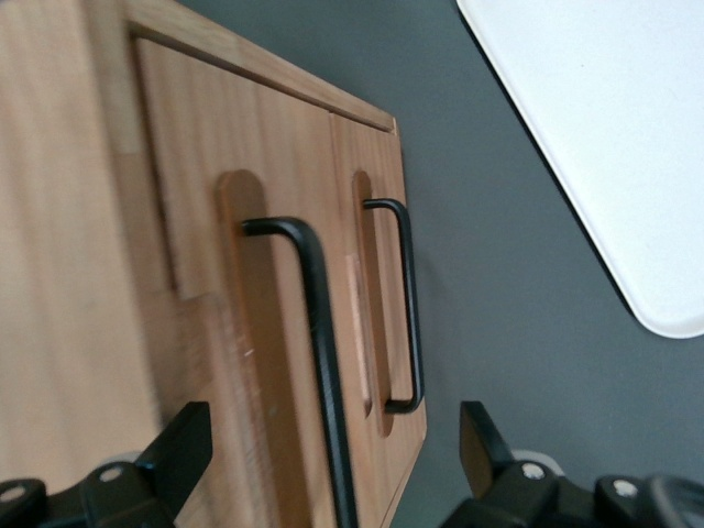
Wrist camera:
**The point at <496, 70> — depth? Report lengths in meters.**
About 0.378 m

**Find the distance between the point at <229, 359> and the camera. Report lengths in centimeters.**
About 16.9 cm

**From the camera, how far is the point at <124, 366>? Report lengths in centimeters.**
About 13.6 cm

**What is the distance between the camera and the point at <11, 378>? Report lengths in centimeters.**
About 15.7 cm

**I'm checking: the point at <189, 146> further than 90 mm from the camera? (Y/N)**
Y

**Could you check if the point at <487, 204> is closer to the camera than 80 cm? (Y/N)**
Y

